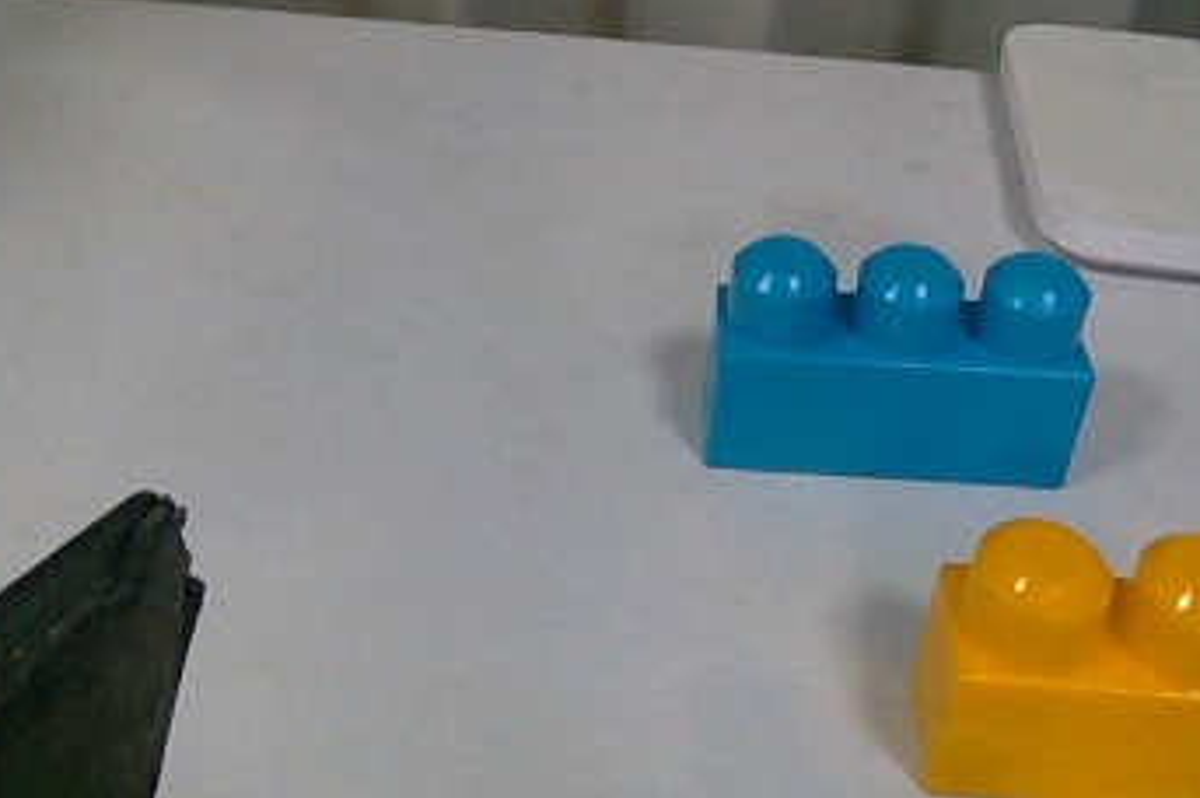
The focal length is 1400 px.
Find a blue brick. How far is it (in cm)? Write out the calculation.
Pixel: (897, 376)
Endpoints: (710, 349), (1094, 371)
Size in pixels = √((1094 - 710)² + (371 - 349)²) = 385 px
Actual size ≈ 9.7 cm
Depth = focal length · actual size / size in pixels = 1400 · 9.7 / 385 = 35.3 cm
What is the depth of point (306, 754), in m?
0.295
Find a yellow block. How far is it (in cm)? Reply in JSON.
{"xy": [1079, 687], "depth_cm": 26.8}
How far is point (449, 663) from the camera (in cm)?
31.6
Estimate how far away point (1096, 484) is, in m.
0.373
